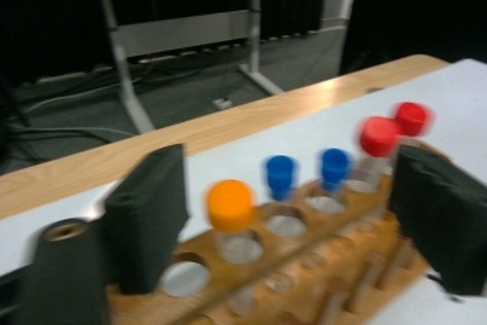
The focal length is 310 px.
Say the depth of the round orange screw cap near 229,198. 127 millimetres
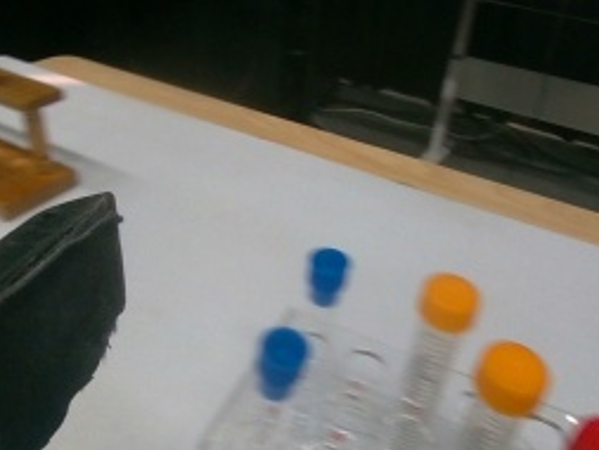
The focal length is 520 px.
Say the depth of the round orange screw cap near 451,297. 180 millimetres
